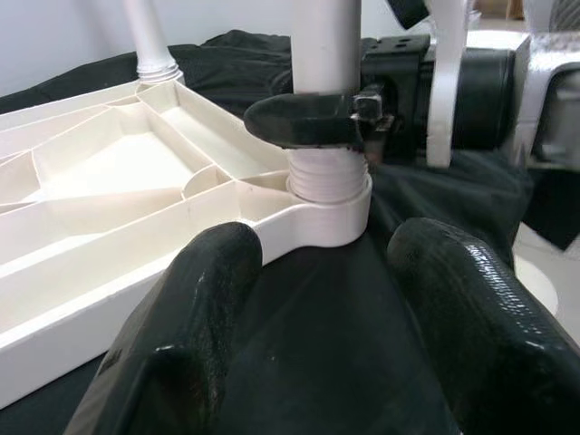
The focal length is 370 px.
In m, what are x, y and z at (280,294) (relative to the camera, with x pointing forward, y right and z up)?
(0.202, -0.007, -0.043)

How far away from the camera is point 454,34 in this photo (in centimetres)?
14.2

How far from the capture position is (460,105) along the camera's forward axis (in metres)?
0.149

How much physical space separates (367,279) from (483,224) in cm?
9.4

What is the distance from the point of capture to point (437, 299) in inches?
2.92

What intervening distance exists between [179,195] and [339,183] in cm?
9.5

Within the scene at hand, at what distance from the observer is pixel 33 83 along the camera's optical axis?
442 millimetres

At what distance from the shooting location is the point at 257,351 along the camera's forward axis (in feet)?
0.580

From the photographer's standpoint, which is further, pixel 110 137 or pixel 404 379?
pixel 110 137

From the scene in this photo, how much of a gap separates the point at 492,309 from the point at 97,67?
534 mm

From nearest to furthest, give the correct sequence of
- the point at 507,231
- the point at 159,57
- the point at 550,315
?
the point at 550,315
the point at 507,231
the point at 159,57

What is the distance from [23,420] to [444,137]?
0.685 feet

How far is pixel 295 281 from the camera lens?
209mm

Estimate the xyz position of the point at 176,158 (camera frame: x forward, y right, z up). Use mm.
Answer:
(305, -96, 46)

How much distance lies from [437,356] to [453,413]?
10mm

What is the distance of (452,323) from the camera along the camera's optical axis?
0.068 meters

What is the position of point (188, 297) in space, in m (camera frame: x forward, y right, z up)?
(0.063, -0.018, -0.014)

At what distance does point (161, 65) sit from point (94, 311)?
0.976 ft

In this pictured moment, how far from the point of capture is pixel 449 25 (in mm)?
141

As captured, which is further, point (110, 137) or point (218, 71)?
point (218, 71)

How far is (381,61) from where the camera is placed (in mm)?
158

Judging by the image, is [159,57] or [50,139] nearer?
[50,139]

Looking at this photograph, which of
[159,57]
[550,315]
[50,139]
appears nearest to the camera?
[550,315]
